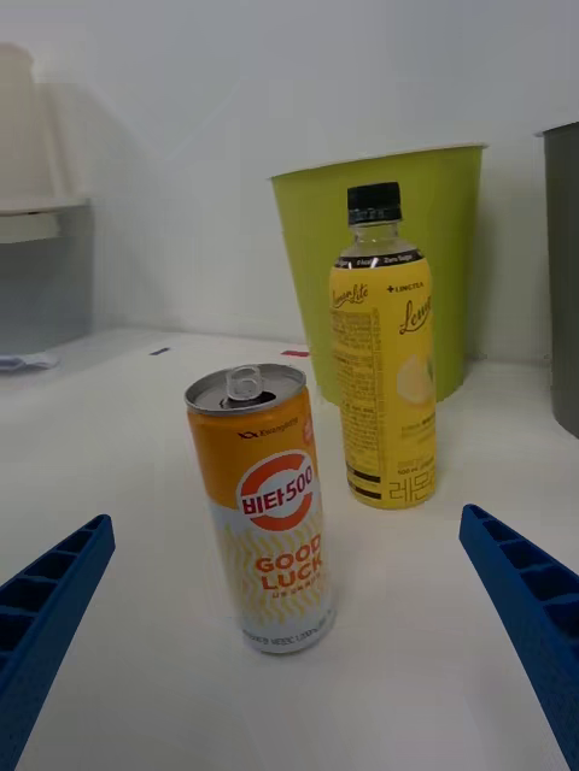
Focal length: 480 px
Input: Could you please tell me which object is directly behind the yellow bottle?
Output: A yellow-green bin is directly behind the yellow bottle.
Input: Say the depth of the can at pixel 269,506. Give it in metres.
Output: 0.195 m
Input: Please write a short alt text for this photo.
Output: An orange and white drink can and a yellow lemon drink bottle stand on a white surface between two blue gripper fingers.
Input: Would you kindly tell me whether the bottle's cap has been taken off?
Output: No, the black cap is still on the bottle.
